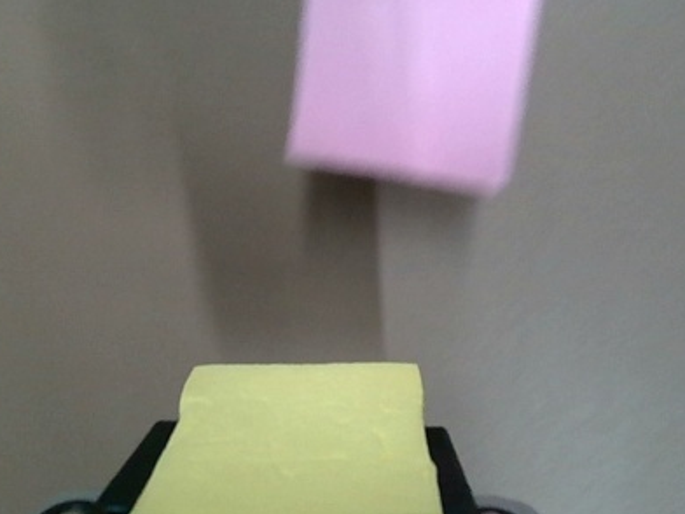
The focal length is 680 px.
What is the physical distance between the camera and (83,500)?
0.121m

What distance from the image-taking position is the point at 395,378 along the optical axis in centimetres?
18.0

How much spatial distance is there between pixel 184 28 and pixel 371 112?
0.099 m

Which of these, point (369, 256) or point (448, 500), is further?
point (369, 256)

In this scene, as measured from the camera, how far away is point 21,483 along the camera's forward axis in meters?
0.283

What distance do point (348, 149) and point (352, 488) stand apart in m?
0.089

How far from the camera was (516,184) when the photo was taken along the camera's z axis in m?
0.235

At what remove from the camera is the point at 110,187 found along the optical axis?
0.255 meters

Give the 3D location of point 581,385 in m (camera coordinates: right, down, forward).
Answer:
(0.086, 0.046, 0.245)

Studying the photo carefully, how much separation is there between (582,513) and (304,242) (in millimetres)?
144

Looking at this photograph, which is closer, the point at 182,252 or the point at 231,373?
the point at 231,373

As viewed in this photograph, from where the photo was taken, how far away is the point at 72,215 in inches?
10.18

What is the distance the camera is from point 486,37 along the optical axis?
17.2cm

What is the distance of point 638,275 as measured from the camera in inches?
9.27

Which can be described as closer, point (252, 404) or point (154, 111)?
point (252, 404)

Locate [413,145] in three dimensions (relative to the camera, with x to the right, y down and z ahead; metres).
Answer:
(0.019, -0.030, 0.179)

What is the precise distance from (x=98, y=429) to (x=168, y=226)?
8.9cm

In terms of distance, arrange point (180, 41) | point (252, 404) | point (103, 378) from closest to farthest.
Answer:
point (252, 404), point (180, 41), point (103, 378)

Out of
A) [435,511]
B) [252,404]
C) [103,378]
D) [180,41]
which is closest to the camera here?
[435,511]

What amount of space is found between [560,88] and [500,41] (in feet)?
0.214

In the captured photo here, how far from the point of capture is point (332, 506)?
12.6 centimetres

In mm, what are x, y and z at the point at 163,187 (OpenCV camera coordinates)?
(-67, -26, 252)

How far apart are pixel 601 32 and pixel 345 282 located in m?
0.123
